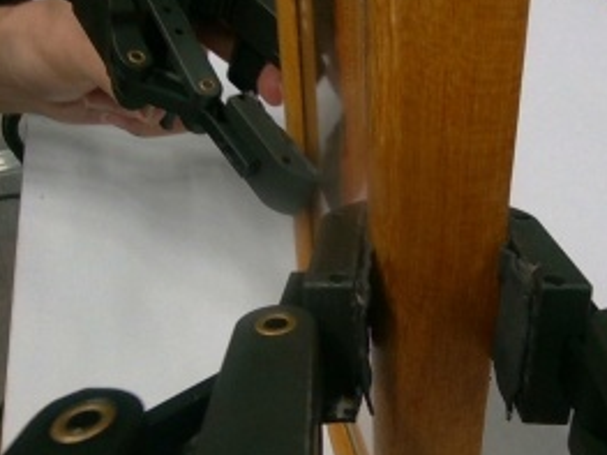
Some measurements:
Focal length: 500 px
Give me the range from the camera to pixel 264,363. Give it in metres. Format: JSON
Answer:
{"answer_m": 0.065}
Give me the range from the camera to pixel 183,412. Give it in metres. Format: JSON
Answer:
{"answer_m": 0.068}
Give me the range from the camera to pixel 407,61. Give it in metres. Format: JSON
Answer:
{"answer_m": 0.069}
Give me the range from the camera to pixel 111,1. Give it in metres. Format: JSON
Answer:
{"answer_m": 0.173}
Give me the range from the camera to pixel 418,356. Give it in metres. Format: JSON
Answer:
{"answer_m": 0.087}
